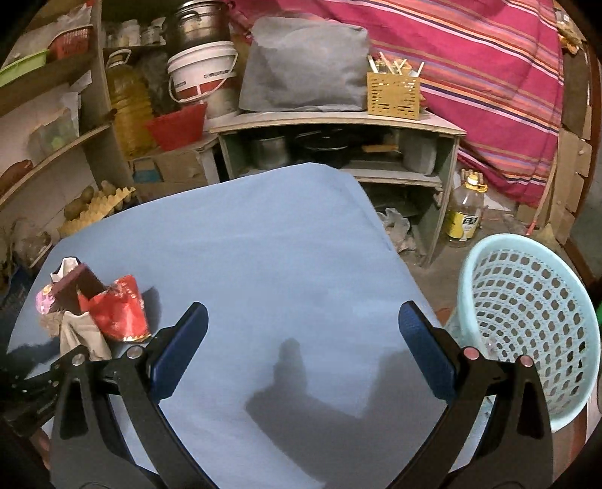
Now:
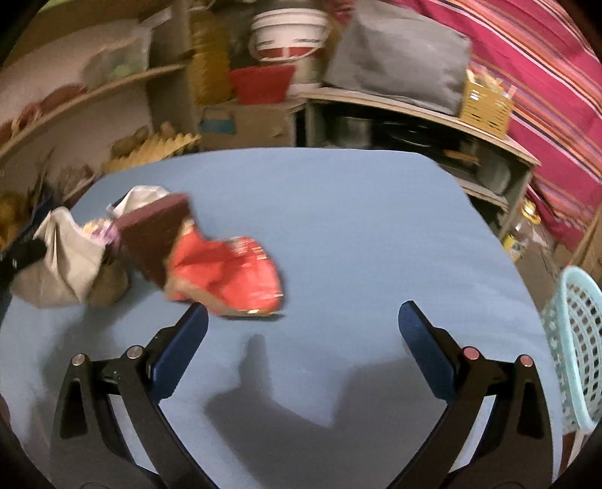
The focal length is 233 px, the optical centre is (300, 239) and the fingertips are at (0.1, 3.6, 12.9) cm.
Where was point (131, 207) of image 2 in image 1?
[65, 273]
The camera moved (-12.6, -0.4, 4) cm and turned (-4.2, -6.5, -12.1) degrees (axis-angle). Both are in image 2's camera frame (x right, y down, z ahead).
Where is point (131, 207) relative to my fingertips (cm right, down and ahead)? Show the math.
Same point in image 1: (65, 273)
Lens distortion: too large to triangulate
Estimated depth: about 16.2 cm
Right of the camera: about -14.8 cm
Down from the camera: about -2.9 cm
From the fingertips = (right, down, depth) - fingertips = (-14.8, -2.9, 16.2) - (0.1, 3.6, 12.9) = (-14.9, -6.5, 3.3) cm
Would closing now pinch that exact spot? no
